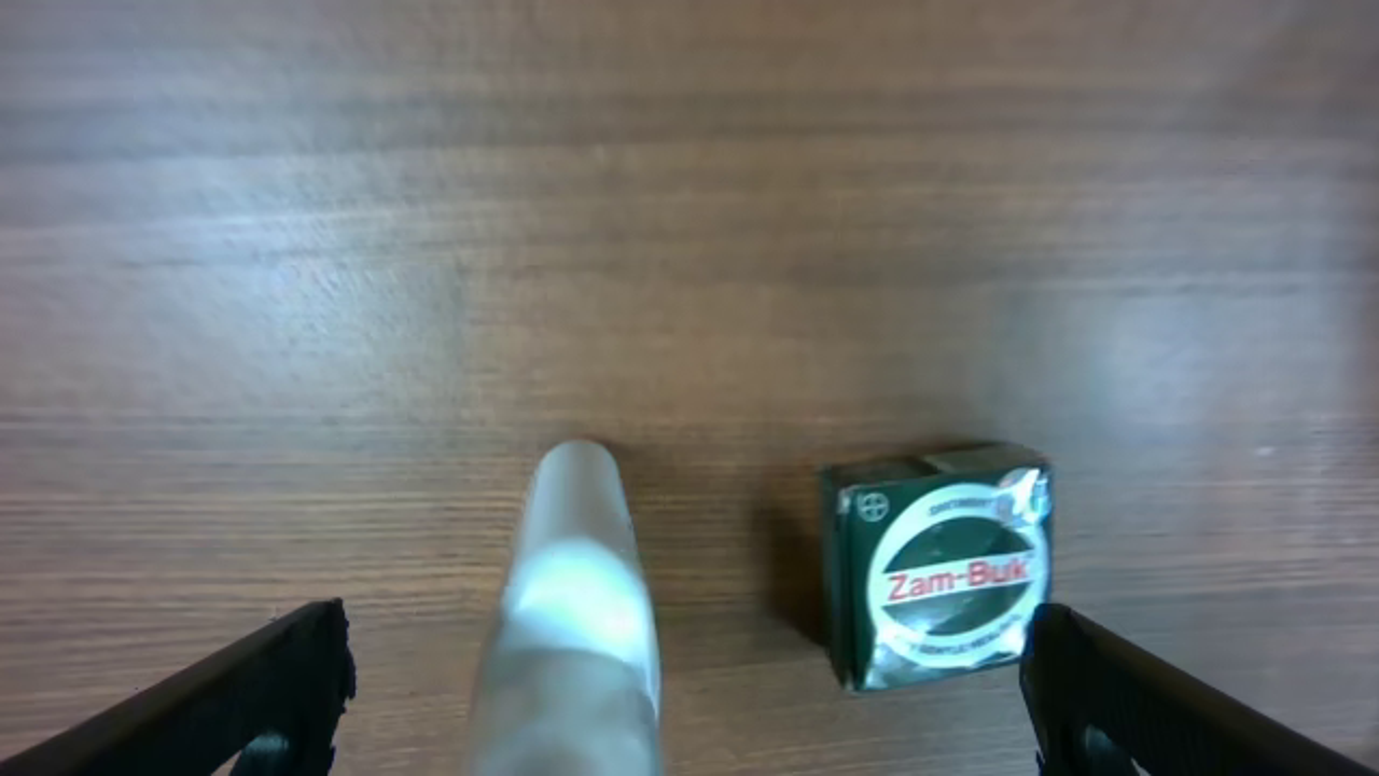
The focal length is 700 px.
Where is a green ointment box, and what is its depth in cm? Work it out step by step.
Pixel: (936, 518)
Edge pixels: (826, 582), (1050, 551)
Size in pixels = sqrt((1050 - 826)^2 + (582 - 551)^2) = 226 px
Physical size ≈ 6.6 cm
Depth = focal length * physical size / size in pixels = 700 * 6.6 / 226 = 20.4 cm
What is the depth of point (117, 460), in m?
0.196
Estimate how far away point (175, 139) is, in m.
0.189
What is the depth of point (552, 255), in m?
0.204
